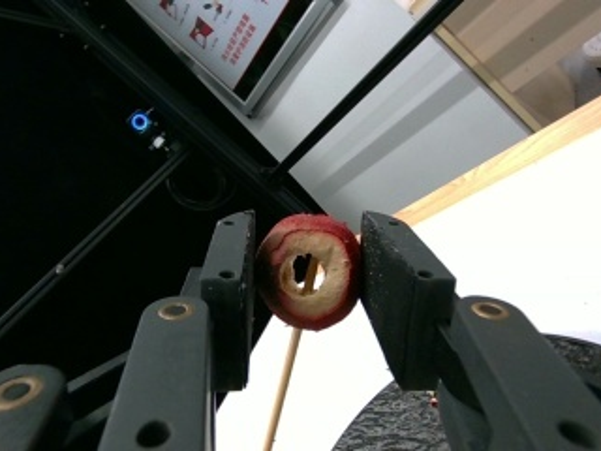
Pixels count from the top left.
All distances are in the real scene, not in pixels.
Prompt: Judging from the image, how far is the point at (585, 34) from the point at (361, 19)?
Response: 25 in

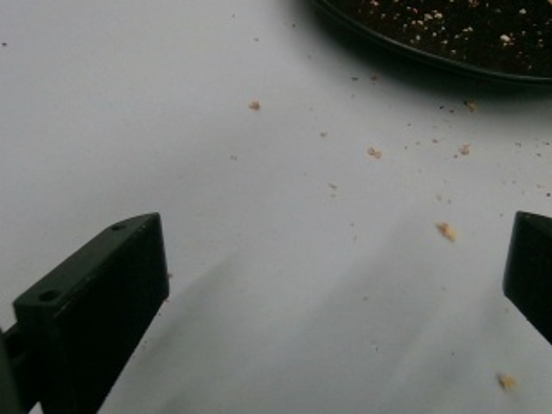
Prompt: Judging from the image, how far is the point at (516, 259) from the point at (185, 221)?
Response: 4 in

